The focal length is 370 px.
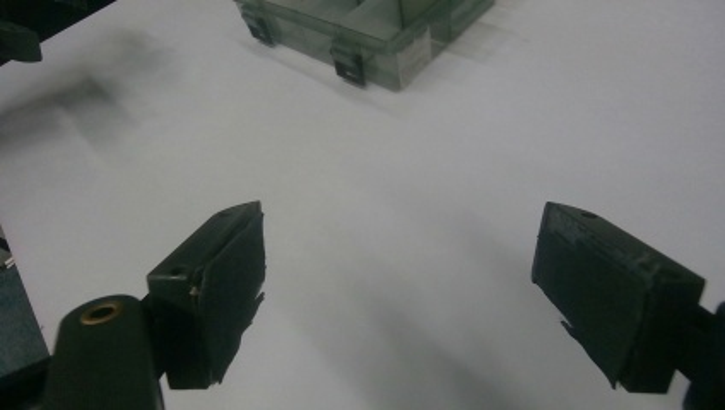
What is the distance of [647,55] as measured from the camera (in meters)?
0.231

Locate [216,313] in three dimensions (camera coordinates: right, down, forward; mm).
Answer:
(-27, 20, 68)

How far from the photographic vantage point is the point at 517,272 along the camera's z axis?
6.87 inches

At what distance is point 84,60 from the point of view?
41.0cm

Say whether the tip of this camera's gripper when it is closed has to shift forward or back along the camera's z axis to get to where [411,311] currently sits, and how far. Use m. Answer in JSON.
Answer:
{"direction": "forward", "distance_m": 0.063}

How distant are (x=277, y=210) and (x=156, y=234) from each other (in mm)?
83

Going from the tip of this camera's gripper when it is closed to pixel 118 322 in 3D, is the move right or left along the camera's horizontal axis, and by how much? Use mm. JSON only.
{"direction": "left", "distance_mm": 49}

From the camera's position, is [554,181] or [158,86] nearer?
[554,181]

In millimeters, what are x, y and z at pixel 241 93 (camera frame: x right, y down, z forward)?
(-99, -92, 306)

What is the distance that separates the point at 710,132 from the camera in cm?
19.2

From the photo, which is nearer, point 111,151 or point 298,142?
point 298,142

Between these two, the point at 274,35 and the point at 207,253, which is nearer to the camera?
the point at 207,253

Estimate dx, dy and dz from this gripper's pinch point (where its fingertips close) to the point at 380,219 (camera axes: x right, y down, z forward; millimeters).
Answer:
(1, 2, 95)

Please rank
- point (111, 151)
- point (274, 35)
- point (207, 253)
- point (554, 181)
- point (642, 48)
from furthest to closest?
1. point (274, 35)
2. point (111, 151)
3. point (642, 48)
4. point (554, 181)
5. point (207, 253)

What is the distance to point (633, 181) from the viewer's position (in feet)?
0.612

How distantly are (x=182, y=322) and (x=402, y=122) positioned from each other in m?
0.205

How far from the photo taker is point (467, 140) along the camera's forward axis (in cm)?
22.5

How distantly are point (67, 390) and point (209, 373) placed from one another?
0.023m

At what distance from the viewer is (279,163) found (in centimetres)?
25.0

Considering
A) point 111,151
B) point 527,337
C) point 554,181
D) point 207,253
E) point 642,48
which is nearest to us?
point 207,253

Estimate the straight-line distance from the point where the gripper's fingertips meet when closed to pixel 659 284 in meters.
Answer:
0.065

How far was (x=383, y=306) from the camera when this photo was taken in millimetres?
179

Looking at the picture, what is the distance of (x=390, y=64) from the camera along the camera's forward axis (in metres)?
0.245

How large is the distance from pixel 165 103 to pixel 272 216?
18.2 cm

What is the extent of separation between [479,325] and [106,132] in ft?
1.099

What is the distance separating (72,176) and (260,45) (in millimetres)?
193

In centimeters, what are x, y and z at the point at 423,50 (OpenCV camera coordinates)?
(4.2, -10.6, 25.6)
